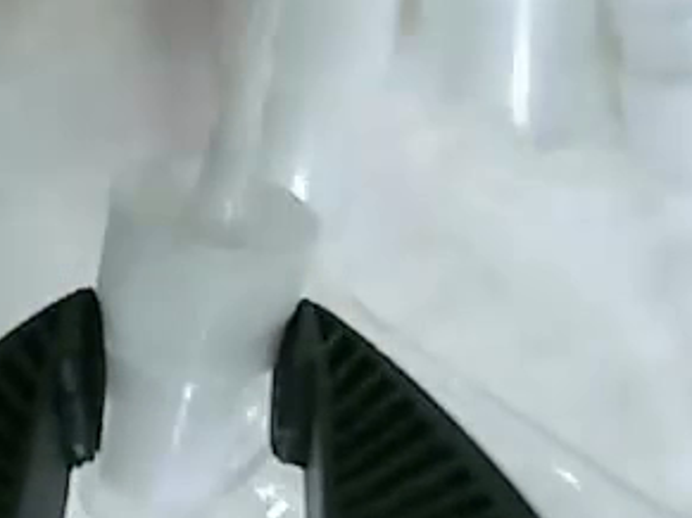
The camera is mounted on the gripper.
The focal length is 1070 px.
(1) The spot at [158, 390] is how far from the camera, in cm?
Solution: Roughly 13.6 cm
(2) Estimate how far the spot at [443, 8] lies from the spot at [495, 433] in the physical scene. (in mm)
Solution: Roughly 79 mm
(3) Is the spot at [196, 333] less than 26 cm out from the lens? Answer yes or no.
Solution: Yes
